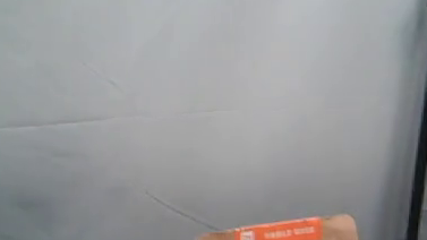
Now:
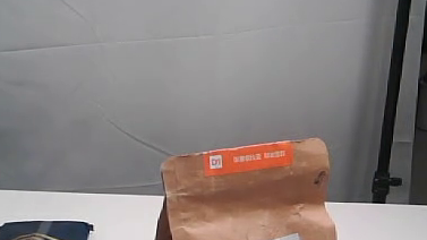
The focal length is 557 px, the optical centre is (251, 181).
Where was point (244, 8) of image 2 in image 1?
[274, 81]
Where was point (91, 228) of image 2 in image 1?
out of view
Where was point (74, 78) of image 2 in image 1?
[110, 147]
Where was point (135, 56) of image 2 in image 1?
[169, 125]
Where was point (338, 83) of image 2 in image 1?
[366, 152]
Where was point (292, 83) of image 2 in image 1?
[321, 152]
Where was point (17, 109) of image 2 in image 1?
[55, 175]
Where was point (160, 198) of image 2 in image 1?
out of view
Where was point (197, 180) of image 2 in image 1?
out of view
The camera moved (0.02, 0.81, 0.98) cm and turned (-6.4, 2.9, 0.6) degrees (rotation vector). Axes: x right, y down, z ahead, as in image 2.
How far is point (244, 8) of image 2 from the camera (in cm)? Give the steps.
In image 1: (274, 81)
Lens distortion: small
With the camera's turn undone = (274, 81) rotated by (6.4, -2.9, -0.6) degrees = (245, 15)
Disparity in y = 15 - 8 = 7 px, too small to triangulate
Estimated depth ≈ 85.9 cm
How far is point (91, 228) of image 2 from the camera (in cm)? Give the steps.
In image 1: out of view, so can't triangulate
Estimated depth ≈ 57.4 cm
